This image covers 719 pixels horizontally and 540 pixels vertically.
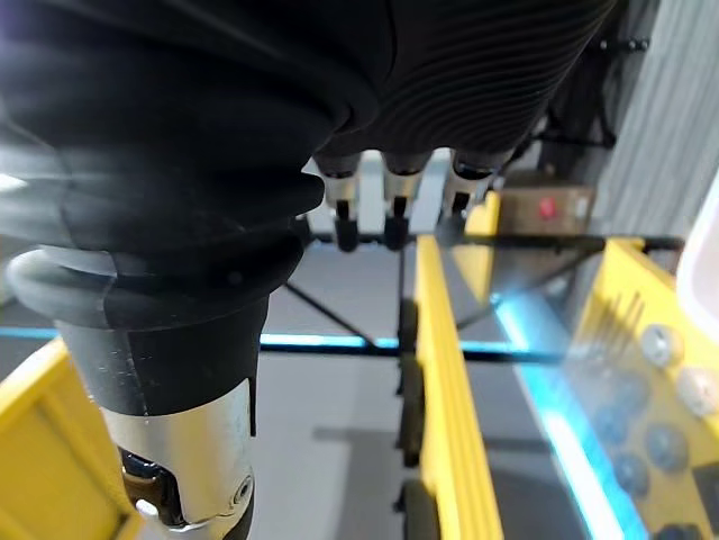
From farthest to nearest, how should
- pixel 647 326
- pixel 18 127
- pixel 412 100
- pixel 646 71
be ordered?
pixel 646 71
pixel 647 326
pixel 412 100
pixel 18 127

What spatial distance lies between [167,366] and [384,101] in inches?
2.39

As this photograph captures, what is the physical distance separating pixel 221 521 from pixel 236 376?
49 mm

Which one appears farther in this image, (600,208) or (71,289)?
(600,208)

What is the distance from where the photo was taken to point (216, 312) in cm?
5.7

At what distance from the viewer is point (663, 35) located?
898 mm

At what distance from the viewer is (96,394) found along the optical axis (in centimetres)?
6.5

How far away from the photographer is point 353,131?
0.217ft

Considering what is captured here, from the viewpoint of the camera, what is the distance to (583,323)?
0.890 m

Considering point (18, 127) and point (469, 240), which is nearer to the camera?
point (18, 127)

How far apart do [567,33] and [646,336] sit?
82.9cm

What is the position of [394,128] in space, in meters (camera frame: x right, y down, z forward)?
(0.009, -0.031, 0.068)

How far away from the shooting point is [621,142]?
1.082 meters

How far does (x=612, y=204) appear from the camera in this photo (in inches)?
44.03

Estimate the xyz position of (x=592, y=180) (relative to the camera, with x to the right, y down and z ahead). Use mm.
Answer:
(873, -374, 1230)

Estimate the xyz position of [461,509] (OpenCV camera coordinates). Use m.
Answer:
(0.126, 0.256, 0.389)

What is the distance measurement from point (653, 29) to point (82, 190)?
144.1cm

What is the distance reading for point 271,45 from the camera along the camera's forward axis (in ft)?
0.138

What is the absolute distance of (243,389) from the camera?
0.072 meters

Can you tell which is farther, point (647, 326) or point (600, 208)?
point (600, 208)

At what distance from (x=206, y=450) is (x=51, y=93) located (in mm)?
67

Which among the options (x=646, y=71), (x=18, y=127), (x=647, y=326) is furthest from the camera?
(x=646, y=71)

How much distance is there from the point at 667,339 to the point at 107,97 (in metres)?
0.860
